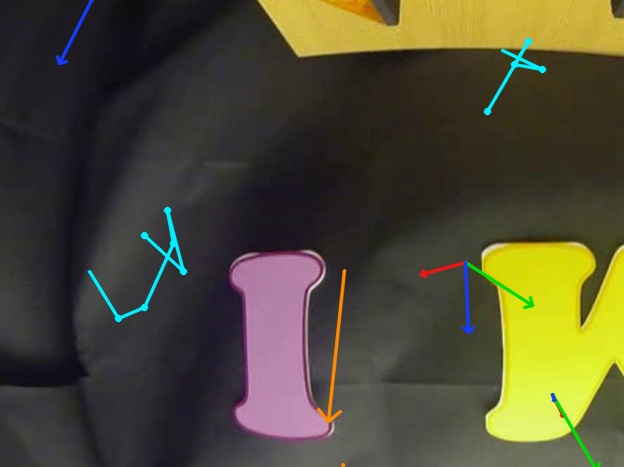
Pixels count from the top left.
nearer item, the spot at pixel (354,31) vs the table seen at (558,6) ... The table seen at (558,6)
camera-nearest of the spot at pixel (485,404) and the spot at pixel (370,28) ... The spot at pixel (485,404)
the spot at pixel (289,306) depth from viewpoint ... 624 millimeters
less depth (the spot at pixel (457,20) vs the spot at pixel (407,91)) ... The spot at pixel (457,20)
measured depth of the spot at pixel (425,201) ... 579 millimeters
